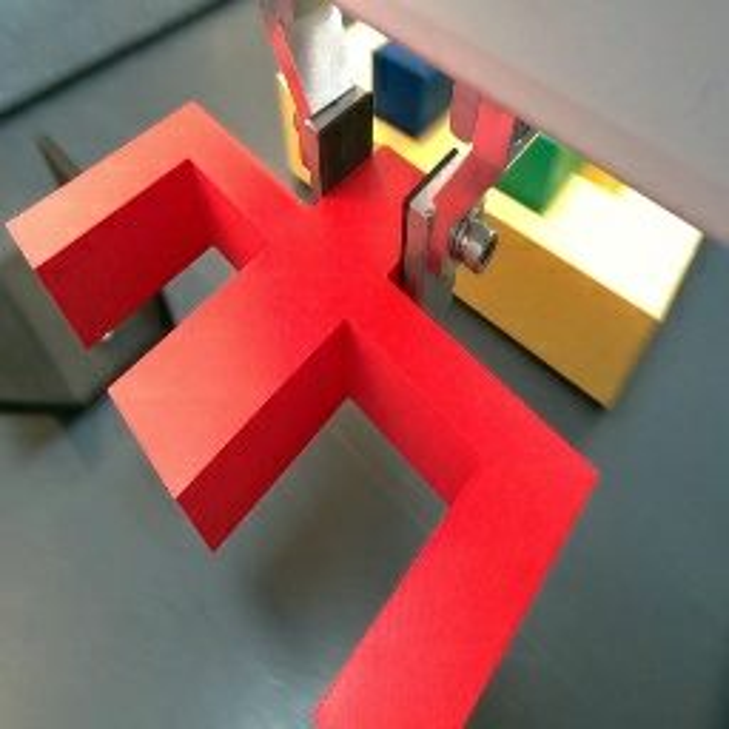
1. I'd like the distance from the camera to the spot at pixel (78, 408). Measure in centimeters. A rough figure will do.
23 cm
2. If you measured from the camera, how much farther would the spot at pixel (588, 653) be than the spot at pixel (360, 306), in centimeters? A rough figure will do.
4 cm
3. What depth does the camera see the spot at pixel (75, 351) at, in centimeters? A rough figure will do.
24 cm
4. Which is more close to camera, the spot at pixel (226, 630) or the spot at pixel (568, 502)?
The spot at pixel (568, 502)
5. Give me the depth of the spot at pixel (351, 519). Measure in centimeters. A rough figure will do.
20 cm
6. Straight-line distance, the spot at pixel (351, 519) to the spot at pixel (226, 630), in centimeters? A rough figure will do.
6 cm
